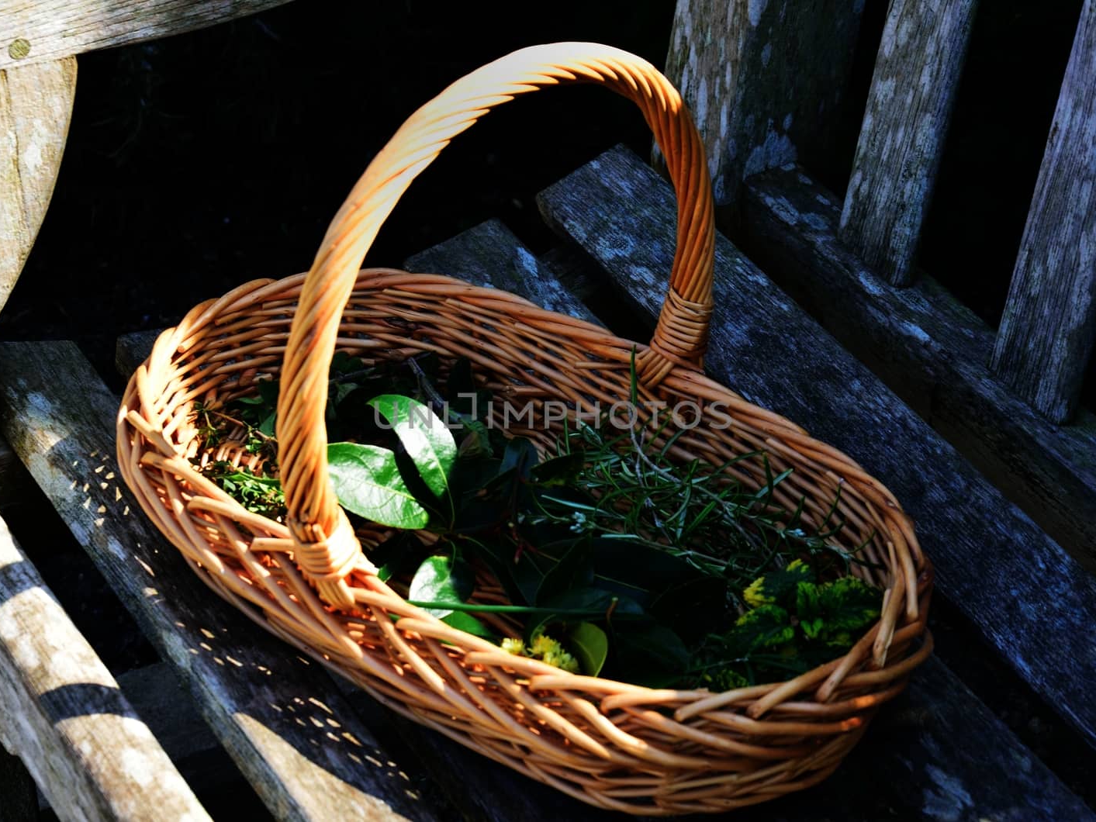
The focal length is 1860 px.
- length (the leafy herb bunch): 340 mm
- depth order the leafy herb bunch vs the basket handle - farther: the leafy herb bunch
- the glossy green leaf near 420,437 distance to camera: 900 mm
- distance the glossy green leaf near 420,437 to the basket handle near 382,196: 162 mm
